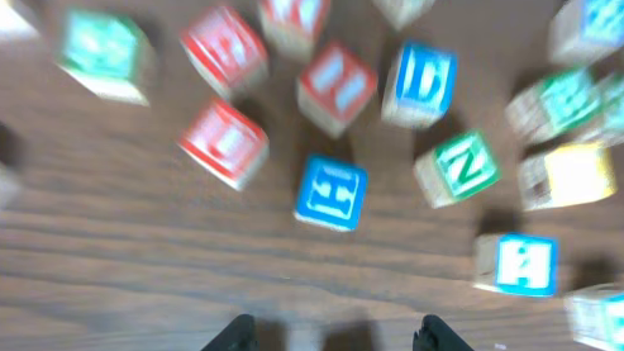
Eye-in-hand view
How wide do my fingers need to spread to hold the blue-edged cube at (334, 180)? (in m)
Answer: 0.031 m
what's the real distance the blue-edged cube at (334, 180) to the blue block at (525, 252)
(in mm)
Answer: 108 mm
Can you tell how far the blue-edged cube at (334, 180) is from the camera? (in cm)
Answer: 20.5 cm
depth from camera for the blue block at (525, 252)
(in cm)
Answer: 21.5 cm
